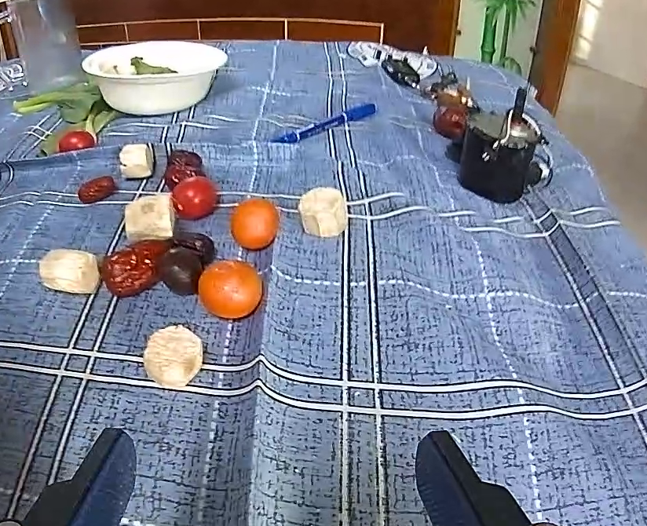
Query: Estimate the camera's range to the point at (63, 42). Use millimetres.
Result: 473
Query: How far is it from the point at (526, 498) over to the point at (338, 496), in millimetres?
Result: 84
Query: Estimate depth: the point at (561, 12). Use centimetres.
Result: 81.4
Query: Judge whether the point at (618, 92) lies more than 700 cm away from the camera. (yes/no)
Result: No
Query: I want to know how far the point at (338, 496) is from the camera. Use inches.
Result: 7.2
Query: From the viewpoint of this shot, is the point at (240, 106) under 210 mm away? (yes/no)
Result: No
